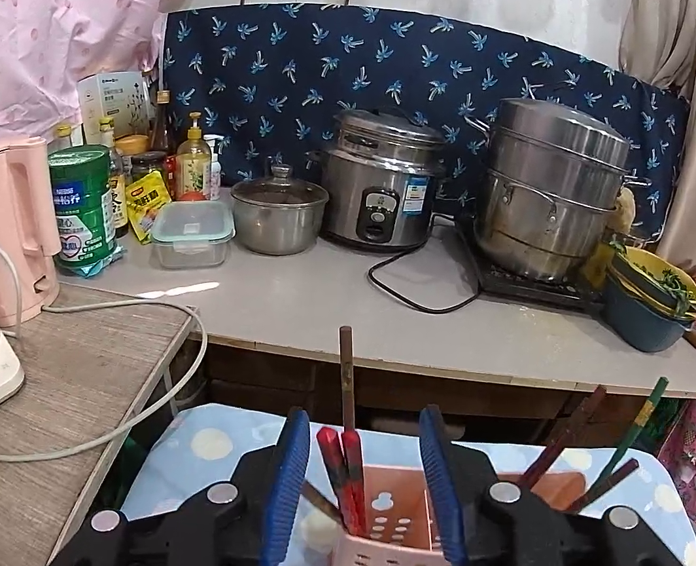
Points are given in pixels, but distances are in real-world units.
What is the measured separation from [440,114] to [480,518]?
3.221 feet

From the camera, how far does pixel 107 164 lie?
56.2 cm

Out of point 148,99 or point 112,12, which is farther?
point 148,99

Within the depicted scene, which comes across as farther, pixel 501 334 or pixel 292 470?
pixel 501 334

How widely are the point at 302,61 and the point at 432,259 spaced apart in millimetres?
574

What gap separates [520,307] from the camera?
27.56 inches

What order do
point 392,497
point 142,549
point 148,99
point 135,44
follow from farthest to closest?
point 148,99 > point 135,44 > point 392,497 > point 142,549

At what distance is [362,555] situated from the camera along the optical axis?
0.682 ft

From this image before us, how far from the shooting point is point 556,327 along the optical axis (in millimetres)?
658

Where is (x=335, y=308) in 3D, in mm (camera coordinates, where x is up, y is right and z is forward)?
(-38, -20, 617)

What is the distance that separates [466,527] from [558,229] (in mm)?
681

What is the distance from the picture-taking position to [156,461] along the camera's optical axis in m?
0.370

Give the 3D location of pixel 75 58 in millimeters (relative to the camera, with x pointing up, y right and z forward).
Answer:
(483, -576, 606)

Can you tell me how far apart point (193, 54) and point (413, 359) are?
3.049ft

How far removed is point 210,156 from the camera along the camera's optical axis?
0.842 m

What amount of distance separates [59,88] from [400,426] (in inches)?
37.54

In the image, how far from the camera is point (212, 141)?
92.3cm

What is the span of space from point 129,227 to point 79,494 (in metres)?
0.648

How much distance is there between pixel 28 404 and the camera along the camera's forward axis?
31.8 centimetres

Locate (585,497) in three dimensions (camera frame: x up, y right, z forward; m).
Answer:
(-0.130, 0.147, 0.190)

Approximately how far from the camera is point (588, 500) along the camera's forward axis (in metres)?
0.187

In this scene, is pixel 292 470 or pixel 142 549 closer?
pixel 142 549

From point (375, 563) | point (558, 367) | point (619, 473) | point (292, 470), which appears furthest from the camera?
point (558, 367)
